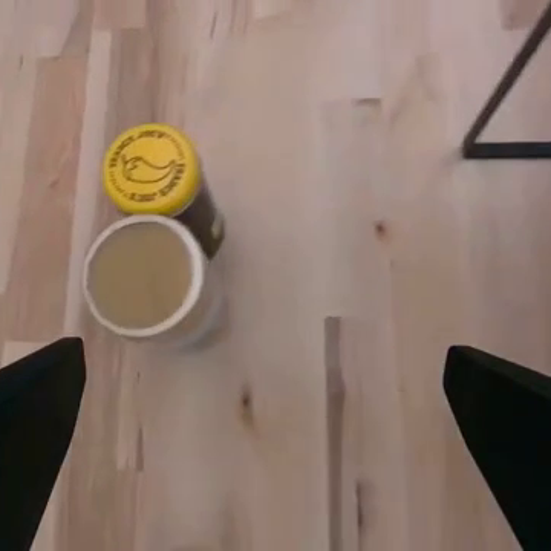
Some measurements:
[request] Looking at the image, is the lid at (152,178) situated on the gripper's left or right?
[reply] left
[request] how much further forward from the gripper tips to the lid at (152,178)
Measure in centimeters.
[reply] 14.6
